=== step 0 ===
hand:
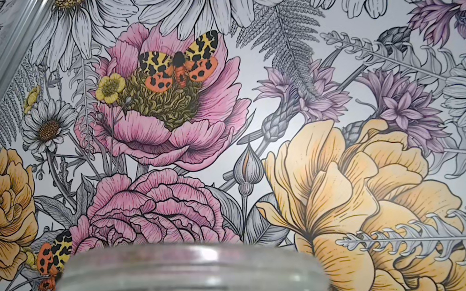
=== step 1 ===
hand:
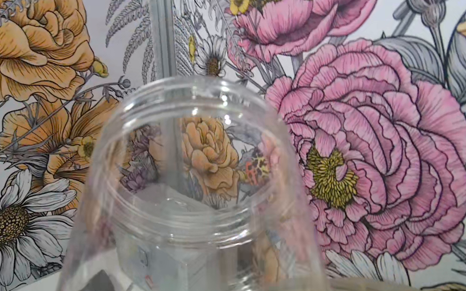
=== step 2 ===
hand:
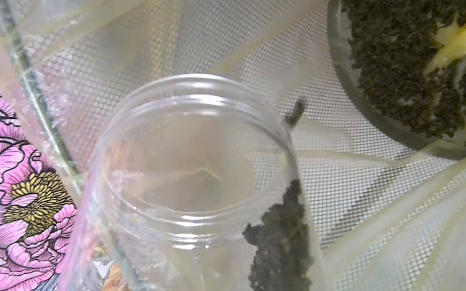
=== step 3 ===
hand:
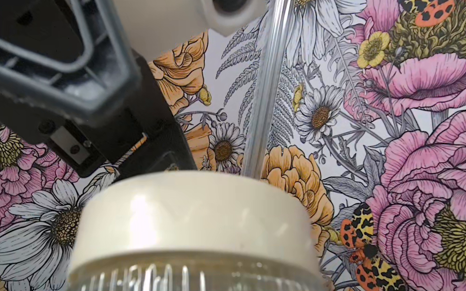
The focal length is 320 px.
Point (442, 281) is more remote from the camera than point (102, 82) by 41.3 centimetres.
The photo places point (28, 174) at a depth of 56.5 centimetres.
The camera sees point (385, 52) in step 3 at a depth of 59.8 centimetres.
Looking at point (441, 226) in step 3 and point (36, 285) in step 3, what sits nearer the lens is point (441, 226) in step 3.
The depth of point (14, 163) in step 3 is 55.0 centimetres.
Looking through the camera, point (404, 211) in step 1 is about 44.5 centimetres away.
